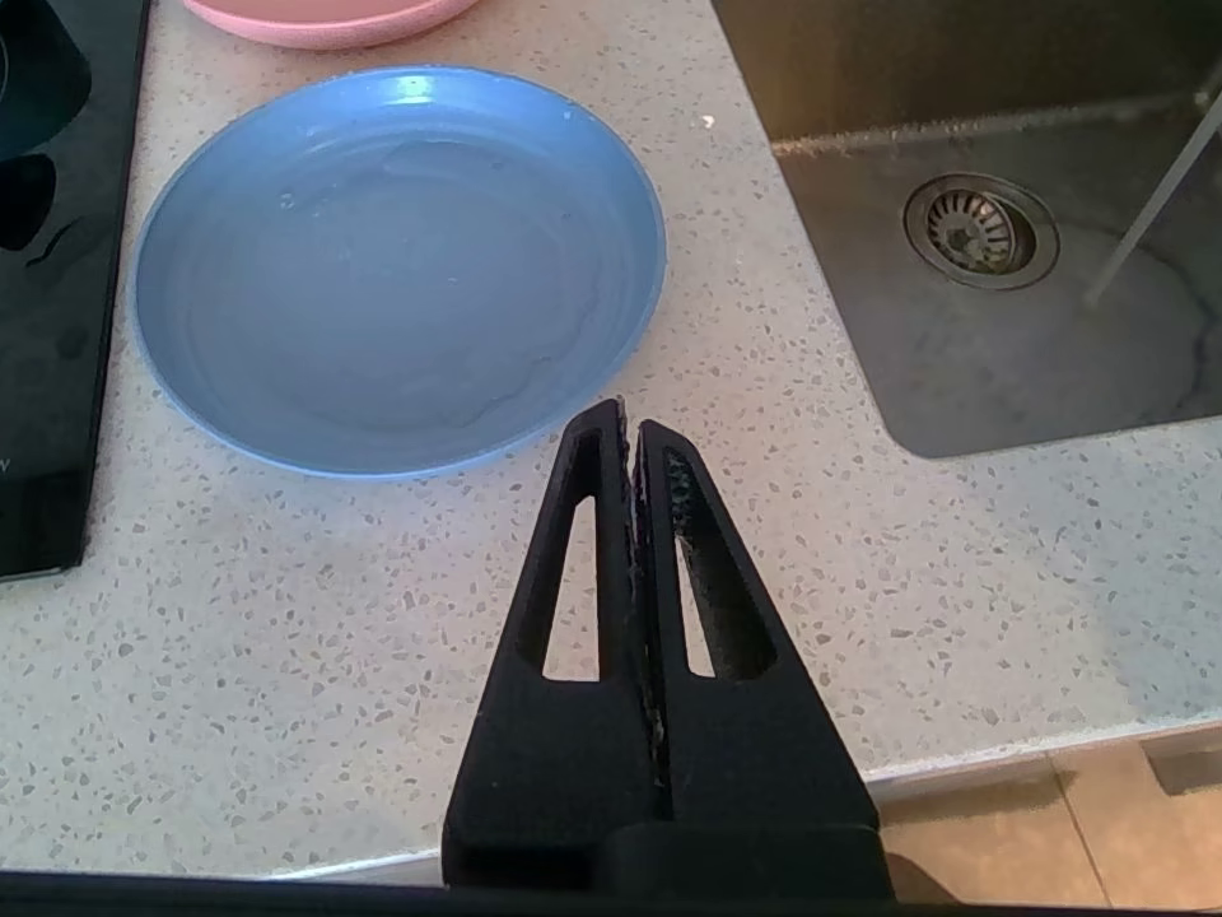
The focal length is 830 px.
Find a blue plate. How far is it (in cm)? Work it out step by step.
Location: (395, 284)
Endpoints: (140, 343), (656, 200)
Apparent size = sqrt((656 - 140)**2 + (343 - 200)**2) = 535 px
True size ~ 21.2 cm
Depth = focal length * true size / apparent size = 830 * 21.2 / 535 = 32.9 cm
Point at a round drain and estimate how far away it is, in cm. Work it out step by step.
Location: (983, 237)
Endpoints: (906, 206), (1057, 256)
Apparent size = sqrt((1057 - 906)**2 + (256 - 206)**2) = 159 px
True size ~ 12.0 cm
Depth = focal length * true size / apparent size = 830 * 12.0 / 159 = 62.6 cm
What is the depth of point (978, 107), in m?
0.695
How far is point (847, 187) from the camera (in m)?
0.670
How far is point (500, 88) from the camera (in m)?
0.379
